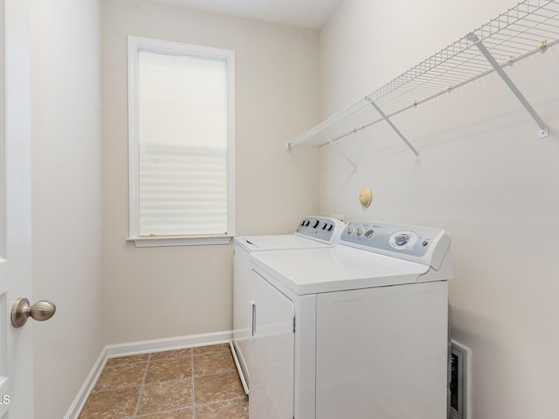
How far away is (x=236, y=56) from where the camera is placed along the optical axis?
8.41 feet

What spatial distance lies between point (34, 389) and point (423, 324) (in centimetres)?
160

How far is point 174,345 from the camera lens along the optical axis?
8.04ft

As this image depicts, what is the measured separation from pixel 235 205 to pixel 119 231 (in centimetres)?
92

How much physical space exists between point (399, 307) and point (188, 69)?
7.98 ft

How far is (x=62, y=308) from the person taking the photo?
61.2 inches

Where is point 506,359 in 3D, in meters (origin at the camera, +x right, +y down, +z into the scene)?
(0.85, 0.56, 1.06)

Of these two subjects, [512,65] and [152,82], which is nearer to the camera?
[512,65]

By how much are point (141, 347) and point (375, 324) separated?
2097 millimetres

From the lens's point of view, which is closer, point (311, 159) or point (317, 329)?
point (317, 329)

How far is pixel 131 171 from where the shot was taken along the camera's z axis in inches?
92.7

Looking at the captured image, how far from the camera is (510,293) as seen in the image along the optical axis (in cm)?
105

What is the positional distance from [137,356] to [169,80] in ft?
7.30

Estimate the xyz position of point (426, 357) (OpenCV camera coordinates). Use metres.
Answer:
(0.56, 0.56, 1.08)

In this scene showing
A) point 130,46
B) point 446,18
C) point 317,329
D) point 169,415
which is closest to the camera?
point 317,329

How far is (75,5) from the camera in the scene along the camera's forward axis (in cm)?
176

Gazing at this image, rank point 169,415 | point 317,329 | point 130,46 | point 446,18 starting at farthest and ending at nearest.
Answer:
point 130,46, point 169,415, point 446,18, point 317,329

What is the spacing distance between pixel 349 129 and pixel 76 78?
1.74 meters

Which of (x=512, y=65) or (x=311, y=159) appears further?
(x=311, y=159)

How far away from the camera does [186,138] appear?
8.21 feet

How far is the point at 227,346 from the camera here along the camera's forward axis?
8.19ft

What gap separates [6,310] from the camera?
0.71 metres

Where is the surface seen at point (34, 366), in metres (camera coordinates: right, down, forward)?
(-1.01, 0.65, 1.27)
